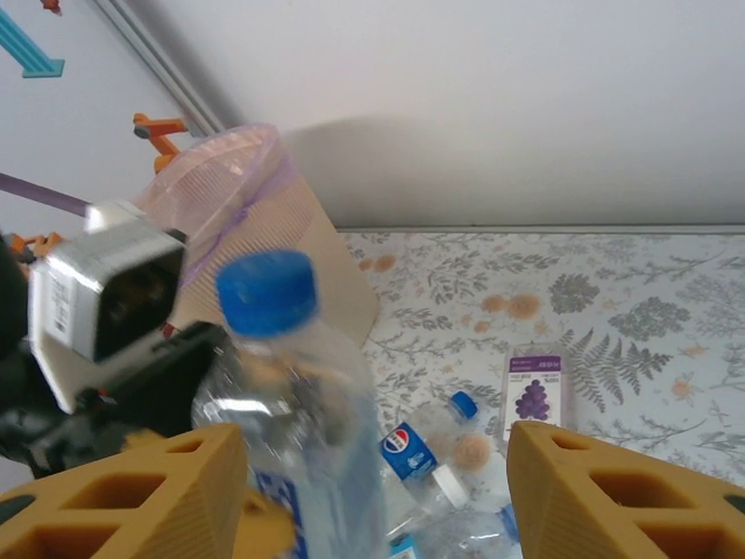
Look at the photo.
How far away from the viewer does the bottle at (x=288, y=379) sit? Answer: 0.150 m
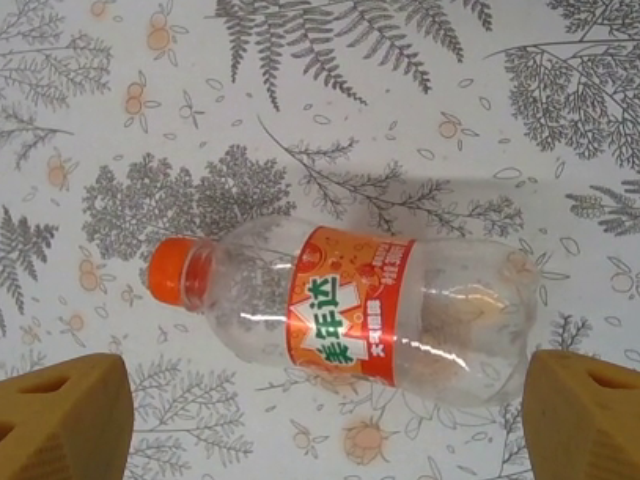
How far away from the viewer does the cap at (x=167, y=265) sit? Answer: 0.265 m
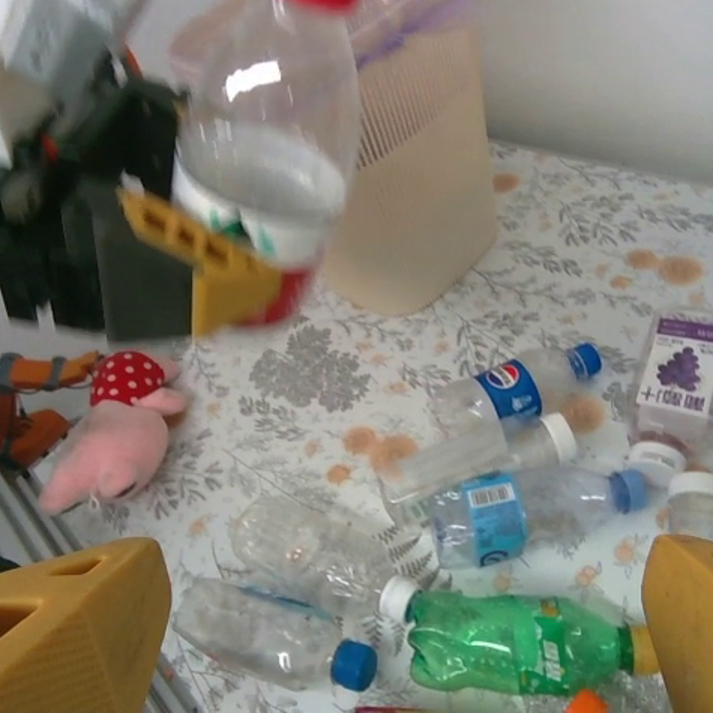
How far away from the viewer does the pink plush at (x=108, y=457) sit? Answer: 0.559 m
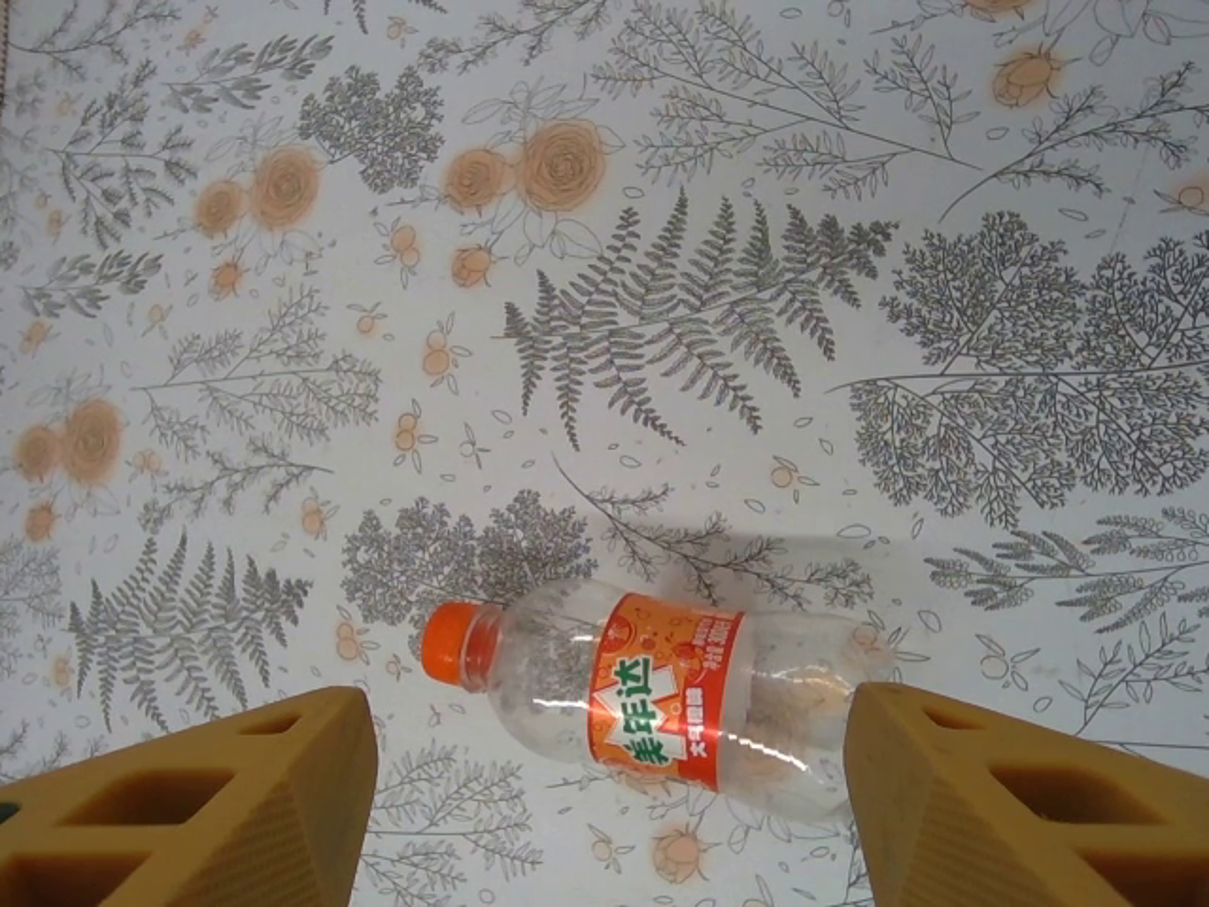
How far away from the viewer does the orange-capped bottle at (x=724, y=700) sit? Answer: 0.217 m
